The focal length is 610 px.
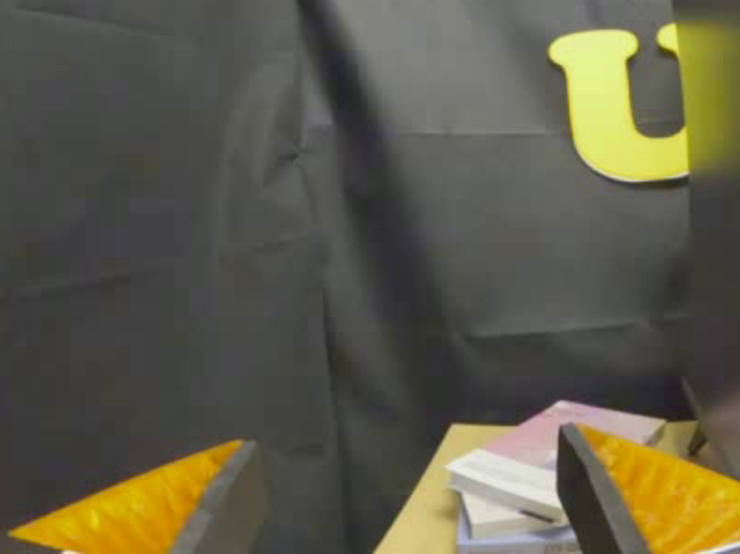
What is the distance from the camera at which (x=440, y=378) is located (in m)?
1.20

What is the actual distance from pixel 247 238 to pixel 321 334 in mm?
297

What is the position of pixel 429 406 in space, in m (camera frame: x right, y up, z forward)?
(0.119, -0.316, 1.226)

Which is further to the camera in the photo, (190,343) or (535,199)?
(535,199)

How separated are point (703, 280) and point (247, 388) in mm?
762

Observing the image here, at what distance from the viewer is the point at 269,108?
109.5 cm

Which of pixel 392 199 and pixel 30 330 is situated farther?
pixel 392 199

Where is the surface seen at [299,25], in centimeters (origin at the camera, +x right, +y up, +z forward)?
(-16.1, 61.4, 117.1)

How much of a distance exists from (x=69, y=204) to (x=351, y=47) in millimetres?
700

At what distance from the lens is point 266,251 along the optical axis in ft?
3.57

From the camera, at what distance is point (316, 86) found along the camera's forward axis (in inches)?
46.28

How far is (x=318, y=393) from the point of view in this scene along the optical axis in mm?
1204

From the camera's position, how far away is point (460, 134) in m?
1.12

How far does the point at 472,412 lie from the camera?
1.20 meters

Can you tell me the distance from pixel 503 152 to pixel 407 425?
681 mm

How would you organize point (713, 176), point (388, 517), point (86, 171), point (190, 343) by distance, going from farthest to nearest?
1. point (388, 517)
2. point (190, 343)
3. point (86, 171)
4. point (713, 176)

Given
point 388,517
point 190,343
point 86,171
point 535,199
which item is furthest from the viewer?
point 388,517

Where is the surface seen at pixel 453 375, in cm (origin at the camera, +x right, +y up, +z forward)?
(16.5, -23.3, 119.4)

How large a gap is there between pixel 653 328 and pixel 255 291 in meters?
0.75

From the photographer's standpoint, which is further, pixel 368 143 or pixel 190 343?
pixel 368 143

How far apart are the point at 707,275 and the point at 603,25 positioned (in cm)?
69.0

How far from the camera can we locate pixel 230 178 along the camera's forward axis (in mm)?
1024

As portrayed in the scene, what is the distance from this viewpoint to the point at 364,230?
3.936ft
